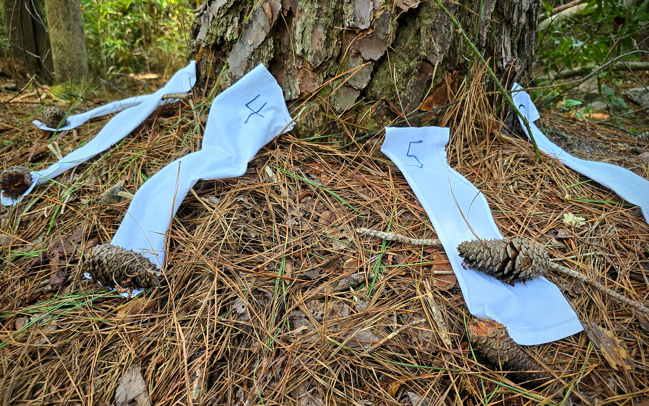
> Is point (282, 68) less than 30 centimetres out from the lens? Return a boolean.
false
